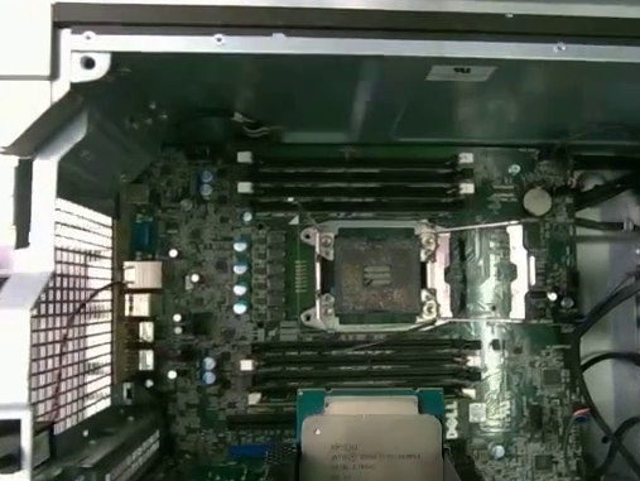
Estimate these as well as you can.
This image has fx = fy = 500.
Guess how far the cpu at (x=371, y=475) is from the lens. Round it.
0.15 meters
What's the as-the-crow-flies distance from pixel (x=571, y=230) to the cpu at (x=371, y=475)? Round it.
0.27 meters
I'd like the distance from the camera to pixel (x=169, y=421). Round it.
0.33 meters
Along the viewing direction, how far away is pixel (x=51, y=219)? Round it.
0.21 meters
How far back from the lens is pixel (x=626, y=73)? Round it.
0.22 meters
